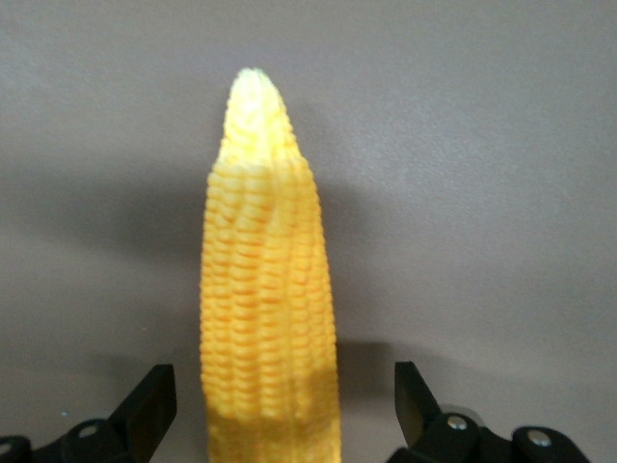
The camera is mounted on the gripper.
What vertical jog, in the gripper's frame, puts the fingertips in line with the cob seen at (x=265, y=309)? Up by 4.1 centimetres
What's the left-right separation from the fingertips to the cob? Left by 0.4 centimetres
